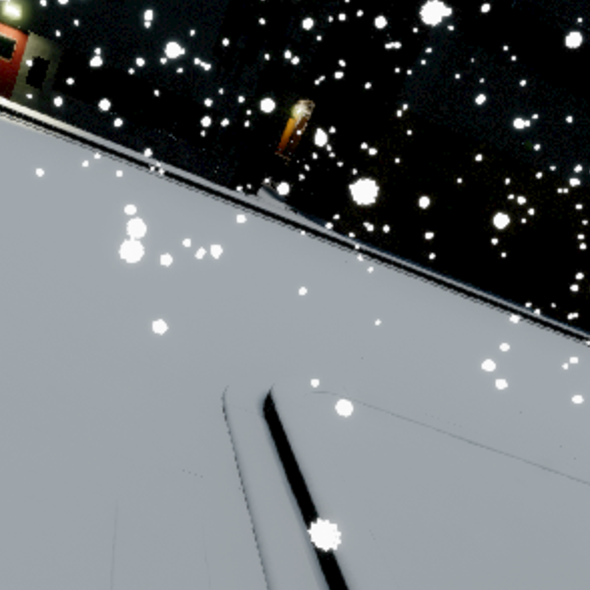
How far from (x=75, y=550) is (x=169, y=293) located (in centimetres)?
569

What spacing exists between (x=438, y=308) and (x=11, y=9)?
16766 mm

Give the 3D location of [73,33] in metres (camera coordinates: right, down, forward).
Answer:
(-7.67, -9.00, 21.31)

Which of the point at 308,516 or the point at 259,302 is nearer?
the point at 308,516

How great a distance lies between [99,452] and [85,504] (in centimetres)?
63

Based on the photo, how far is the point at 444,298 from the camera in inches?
865

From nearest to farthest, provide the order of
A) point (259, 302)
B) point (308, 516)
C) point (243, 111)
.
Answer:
point (308, 516), point (259, 302), point (243, 111)

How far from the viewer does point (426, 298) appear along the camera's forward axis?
20.1 m

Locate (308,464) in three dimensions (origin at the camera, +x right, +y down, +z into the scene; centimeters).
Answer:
(7, 131, 500)

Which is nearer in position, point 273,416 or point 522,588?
point 522,588

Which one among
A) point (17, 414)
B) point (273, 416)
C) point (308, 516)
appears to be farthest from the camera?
point (273, 416)

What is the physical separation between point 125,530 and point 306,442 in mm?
2002

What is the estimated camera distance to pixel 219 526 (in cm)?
419

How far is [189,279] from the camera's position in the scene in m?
9.98

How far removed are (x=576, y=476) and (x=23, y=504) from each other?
21.8ft

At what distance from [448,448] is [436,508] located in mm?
1612

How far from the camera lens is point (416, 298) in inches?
754

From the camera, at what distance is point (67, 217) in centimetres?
1033

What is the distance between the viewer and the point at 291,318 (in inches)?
416

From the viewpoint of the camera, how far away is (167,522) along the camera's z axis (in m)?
3.95

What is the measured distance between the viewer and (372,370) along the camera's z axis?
31.9ft

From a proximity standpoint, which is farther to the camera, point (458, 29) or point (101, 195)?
point (458, 29)

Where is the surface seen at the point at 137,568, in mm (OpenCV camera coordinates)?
(-887, 1538, 3448)
